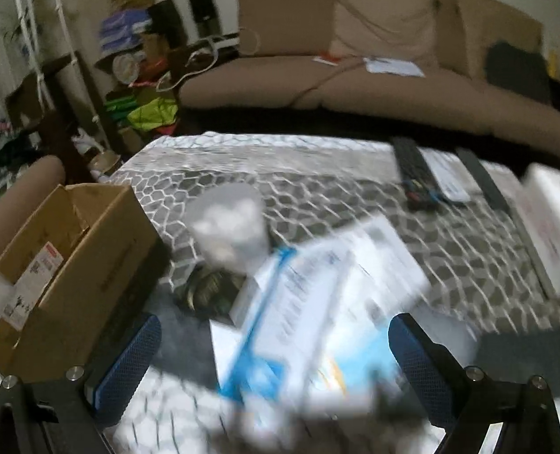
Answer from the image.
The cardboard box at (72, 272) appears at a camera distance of 17.8 cm.
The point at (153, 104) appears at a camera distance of 114.0 cm.
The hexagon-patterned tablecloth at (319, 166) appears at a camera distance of 42.2 cm.
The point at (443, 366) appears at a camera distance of 6.7 cm.
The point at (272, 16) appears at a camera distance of 109.9 cm.
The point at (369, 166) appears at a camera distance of 41.0 cm.
